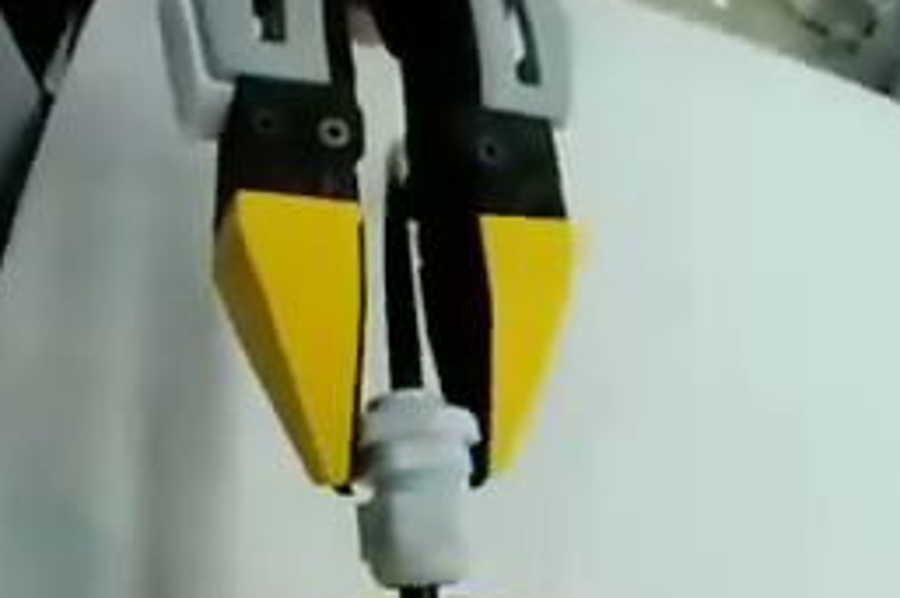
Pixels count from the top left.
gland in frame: Yes.
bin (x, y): Not in the image.
